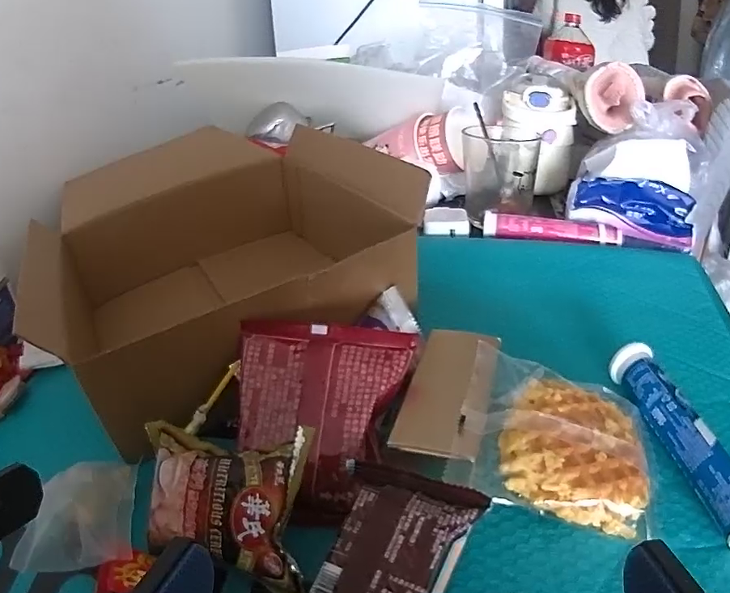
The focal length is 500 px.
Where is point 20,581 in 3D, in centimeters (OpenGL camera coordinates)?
(-21.4, -15.2, -20.8)

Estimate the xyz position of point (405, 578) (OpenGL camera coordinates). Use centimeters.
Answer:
(1.4, -11.0, -17.2)

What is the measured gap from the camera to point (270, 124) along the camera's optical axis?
2.129 feet

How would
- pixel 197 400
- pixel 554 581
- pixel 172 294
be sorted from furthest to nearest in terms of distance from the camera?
1. pixel 172 294
2. pixel 197 400
3. pixel 554 581

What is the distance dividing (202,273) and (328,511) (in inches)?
12.31

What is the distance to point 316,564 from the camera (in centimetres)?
21.3

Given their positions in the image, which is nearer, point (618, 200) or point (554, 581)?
point (554, 581)

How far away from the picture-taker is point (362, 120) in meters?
0.678

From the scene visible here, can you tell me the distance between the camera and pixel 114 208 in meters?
0.429

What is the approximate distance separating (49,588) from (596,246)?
528 mm

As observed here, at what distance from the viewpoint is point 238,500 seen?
0.195 metres

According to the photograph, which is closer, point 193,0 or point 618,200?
point 618,200

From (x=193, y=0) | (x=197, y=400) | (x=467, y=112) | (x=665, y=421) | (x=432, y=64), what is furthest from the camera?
(x=193, y=0)

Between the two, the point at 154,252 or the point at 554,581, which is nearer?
the point at 554,581

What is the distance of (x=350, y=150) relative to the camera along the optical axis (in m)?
0.405

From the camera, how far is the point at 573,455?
8.47 inches

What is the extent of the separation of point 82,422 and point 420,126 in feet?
1.583

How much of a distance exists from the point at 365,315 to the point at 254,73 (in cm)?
43.5

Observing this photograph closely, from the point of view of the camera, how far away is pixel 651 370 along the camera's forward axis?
0.269 metres

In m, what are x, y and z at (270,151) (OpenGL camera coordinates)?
(-0.101, 0.157, -0.511)

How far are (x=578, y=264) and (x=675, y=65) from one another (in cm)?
298.7

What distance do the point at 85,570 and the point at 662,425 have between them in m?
0.344

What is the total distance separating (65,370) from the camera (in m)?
0.382
